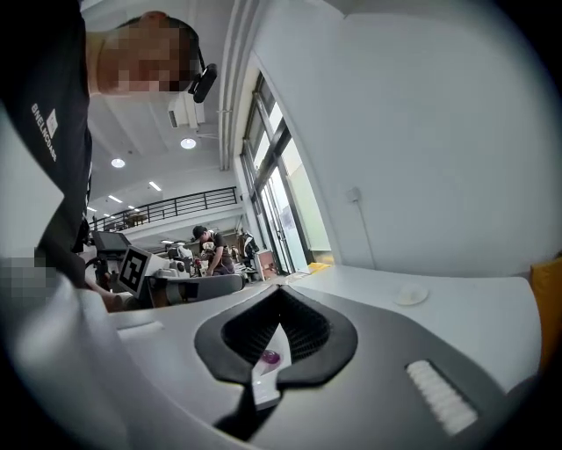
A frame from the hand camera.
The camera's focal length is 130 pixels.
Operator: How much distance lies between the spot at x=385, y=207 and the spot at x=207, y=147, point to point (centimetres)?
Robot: They're about 576.6 centimetres apart.
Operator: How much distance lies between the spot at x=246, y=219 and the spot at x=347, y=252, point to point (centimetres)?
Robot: They're about 399.9 centimetres apart.
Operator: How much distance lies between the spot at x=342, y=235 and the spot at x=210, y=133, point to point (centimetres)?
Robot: They're about 505.6 centimetres apart.
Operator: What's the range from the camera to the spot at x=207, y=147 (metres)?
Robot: 4.373 metres, roughly.
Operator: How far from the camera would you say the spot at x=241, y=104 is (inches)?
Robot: About 100.3 inches from the camera.
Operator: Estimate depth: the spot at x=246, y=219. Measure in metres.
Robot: It's roughly 4.553 metres from the lens.
